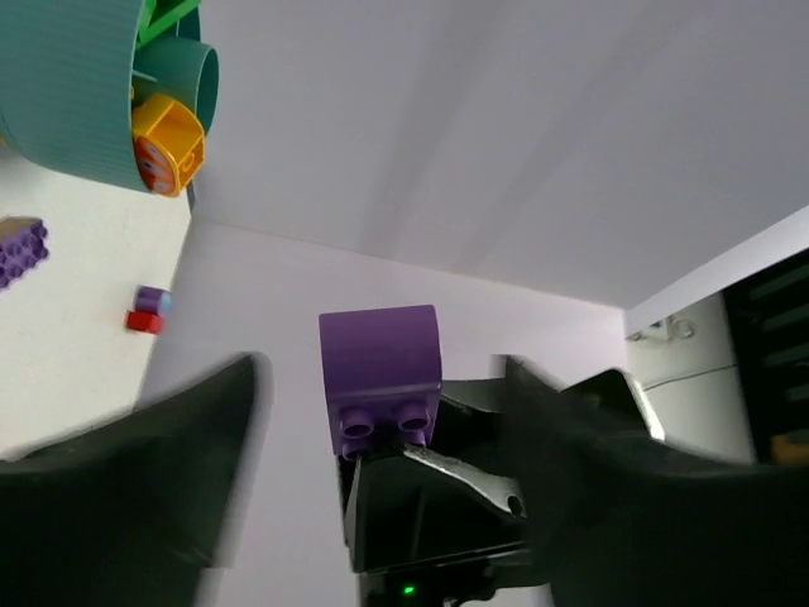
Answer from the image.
forward reach from fingertips to the orange lego seen at column 168, row 142 - 18.4 cm
the loose purple lego seen at column 19, row 247 lateral offset from the fingertips - 24.7 cm to the left
the orange lego seen at column 168, row 142 lateral offset from the fingertips - 13.3 cm to the left
